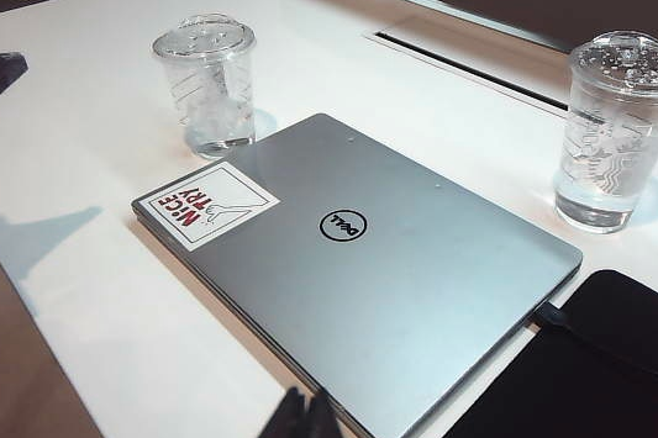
Operator: Would a sleeve tailored to the coffee cup be too loose on the laptop?
(a) no
(b) yes
Robot: (a) no
Operator: If held right in front of the wrist camera, which would block more of the view, the laptop or the coffee cup?
(a) the coffee cup
(b) the laptop
Robot: (b) the laptop
Operator: To pass between the coffee cup and the laptop without going around either, which side of the laptop should the fingers skim past, left or right?
(a) left
(b) right
Robot: (a) left
Operator: To line the coffee cup up horizontally with the laptop in the image, which way should it not slide, left or right?
(a) right
(b) left
Robot: (b) left
